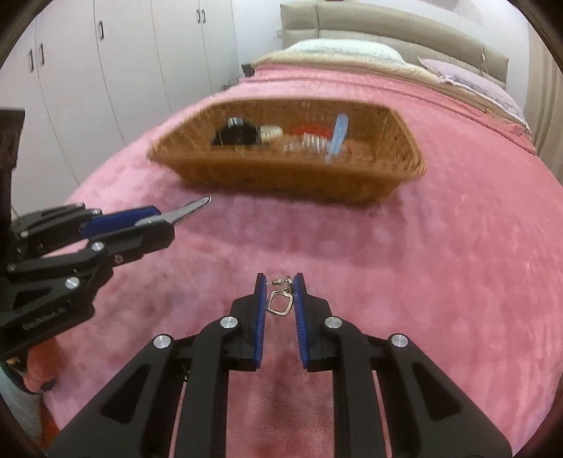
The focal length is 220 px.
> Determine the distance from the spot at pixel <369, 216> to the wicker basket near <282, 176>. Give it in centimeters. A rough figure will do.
9 cm.
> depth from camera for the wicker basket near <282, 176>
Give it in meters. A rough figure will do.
0.19 m.
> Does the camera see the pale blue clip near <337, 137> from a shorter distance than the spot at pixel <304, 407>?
No.
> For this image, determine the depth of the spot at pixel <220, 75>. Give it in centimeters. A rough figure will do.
146 cm.
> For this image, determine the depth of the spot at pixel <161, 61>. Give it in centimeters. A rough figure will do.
89 cm.
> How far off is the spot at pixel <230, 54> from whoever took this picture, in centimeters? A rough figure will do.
145 cm.
